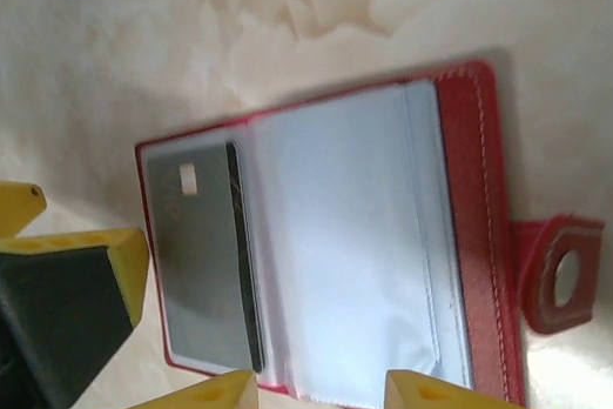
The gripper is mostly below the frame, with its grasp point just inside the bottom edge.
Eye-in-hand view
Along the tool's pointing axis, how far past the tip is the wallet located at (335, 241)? Approximately 6 centimeters.
